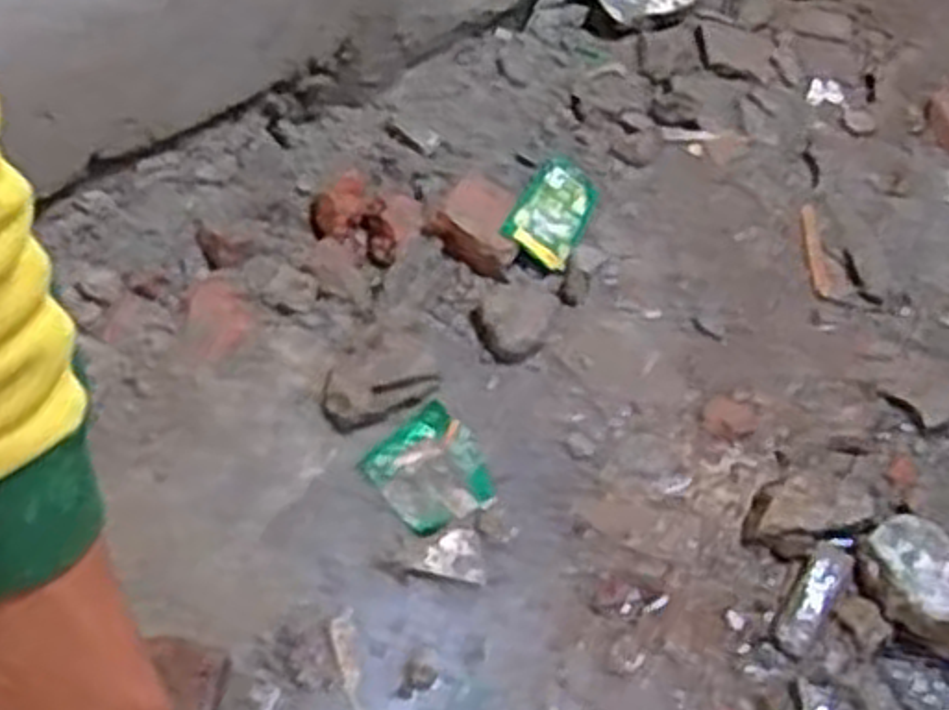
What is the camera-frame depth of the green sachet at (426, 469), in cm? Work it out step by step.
Edge pixels: (394, 429), (469, 520)
Physical size parallel to the image plane ≈ 11.3 cm
Apparent size = √((469 − 394)² + (520 − 429)²) = 118 px
Focal length ≈ 1280 px
Distance from the camera = focal length × physical size / apparent size = 1280 × 11.3 / 118 = 122.6 cm
